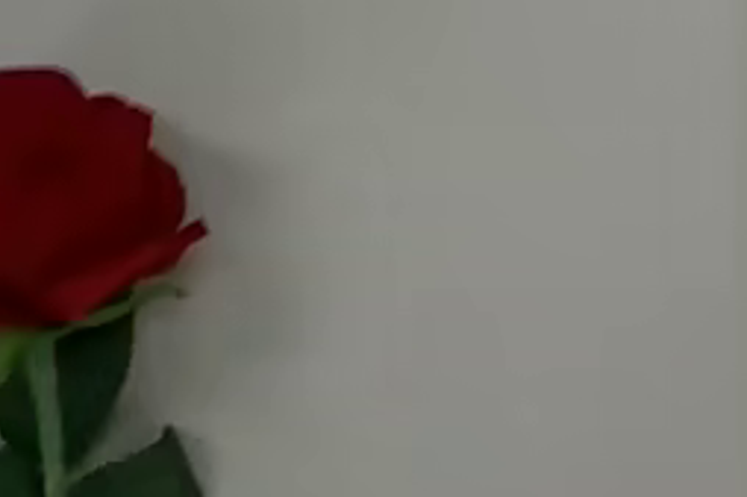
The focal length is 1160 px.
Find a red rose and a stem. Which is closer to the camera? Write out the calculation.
Red rose: pixel (1, 195), depth ≈ 26.9 cm
Stem: pixel (39, 360), depth ≈ 30.2 cm
Comparison: 26.9 < 30.2
Closer to the camera: red rose
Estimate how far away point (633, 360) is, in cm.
29.8
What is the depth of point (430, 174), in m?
0.32
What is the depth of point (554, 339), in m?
0.30
